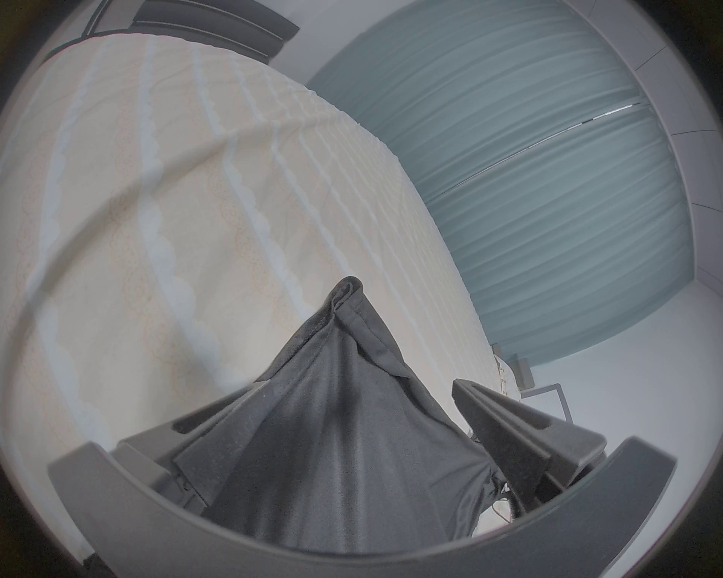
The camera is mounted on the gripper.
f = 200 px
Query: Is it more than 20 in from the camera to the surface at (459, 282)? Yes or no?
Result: Yes
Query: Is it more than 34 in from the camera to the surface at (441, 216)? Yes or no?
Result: Yes
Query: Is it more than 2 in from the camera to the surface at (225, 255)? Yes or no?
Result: Yes
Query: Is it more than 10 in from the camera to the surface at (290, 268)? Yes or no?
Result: No
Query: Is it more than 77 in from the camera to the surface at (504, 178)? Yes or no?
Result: No
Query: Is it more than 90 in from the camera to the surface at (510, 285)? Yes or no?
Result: No
